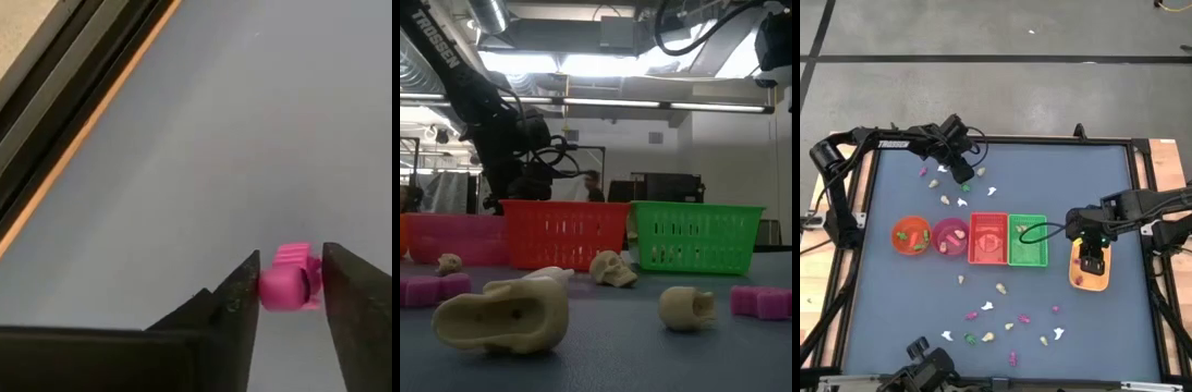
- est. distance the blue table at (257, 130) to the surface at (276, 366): 8.1 cm
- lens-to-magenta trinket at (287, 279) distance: 9.3 cm
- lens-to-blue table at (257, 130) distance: 12.2 cm
